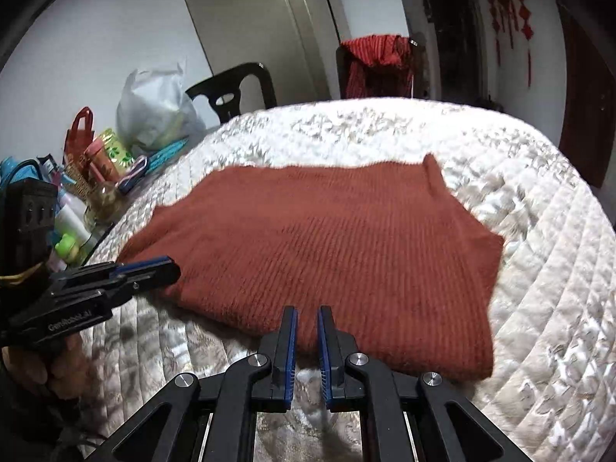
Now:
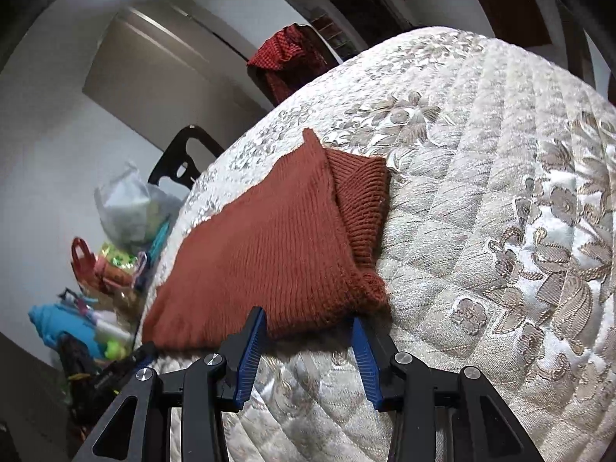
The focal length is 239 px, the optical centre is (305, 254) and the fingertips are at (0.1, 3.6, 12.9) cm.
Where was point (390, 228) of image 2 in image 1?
[493, 303]
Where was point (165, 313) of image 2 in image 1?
[162, 243]
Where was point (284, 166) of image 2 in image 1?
[391, 173]
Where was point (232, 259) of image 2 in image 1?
[296, 235]
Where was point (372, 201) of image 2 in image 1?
[495, 274]
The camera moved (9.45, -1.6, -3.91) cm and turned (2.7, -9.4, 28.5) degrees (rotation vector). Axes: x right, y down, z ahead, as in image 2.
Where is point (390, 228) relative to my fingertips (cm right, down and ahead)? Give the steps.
Same point in image 1: (493, 303)
Lens distortion: too large to triangulate
Estimated depth ≈ 14.0 cm
Right of the camera ≈ 5.2 cm
Down from the camera ≈ -1.5 cm
From the fingertips = (right, down, depth) − fingertips = (5.2, -1.5, 14.0) − (0.1, 3.6, 12.9) = (5.1, -5.1, 1.1) cm
If I closed now, would that point be between the fingertips? no
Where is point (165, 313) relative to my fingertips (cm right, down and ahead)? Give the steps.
Same point in image 1: (162, 243)
Lens distortion: too large to triangulate
Estimated depth ≈ 29.2 cm
Right of the camera ≈ -20.1 cm
Down from the camera ≈ 8.5 cm
From the fingertips = (right, down, depth) − fingertips = (-20.1, 8.5, 29.2) − (0.1, 3.6, 12.9) = (-20.2, 4.9, 16.3) cm
If I closed now, would that point be between the fingertips? no
